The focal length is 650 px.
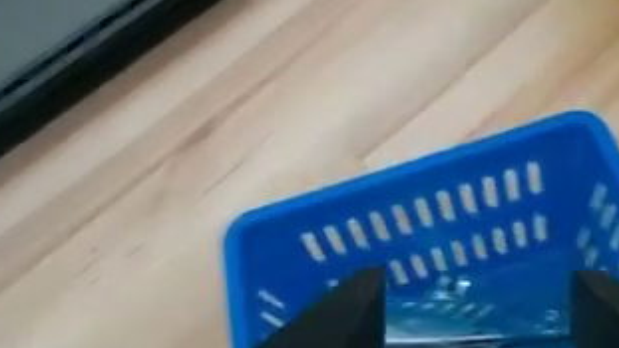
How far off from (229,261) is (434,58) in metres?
0.14

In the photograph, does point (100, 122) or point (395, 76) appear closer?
point (395, 76)

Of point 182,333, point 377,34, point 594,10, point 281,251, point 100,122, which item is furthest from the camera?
point 100,122

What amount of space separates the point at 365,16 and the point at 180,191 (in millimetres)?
115

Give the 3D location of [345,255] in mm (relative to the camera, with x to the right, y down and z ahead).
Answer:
(12, 25, 201)

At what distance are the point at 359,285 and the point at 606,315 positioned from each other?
0.04 metres

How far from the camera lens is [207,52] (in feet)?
1.04

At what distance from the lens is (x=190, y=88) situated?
0.31m

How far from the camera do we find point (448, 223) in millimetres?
196

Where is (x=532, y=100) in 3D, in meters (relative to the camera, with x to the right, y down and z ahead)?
(0.089, -0.030, 0.248)

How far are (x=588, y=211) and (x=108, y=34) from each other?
23.3 centimetres

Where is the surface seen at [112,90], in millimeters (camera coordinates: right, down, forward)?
(-90, -39, 322)

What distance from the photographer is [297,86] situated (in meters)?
0.29

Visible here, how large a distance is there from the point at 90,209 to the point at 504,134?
0.597ft

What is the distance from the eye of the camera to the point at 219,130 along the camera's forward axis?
289 millimetres

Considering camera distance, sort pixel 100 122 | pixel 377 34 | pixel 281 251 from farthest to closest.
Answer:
pixel 100 122
pixel 377 34
pixel 281 251

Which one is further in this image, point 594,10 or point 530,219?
point 594,10

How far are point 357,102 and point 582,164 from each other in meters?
0.12

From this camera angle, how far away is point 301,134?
0.898 feet

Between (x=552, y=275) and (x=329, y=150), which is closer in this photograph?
(x=552, y=275)

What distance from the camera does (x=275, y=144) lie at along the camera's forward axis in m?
0.28

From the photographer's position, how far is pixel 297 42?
30.5cm

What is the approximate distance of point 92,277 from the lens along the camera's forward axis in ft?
0.87
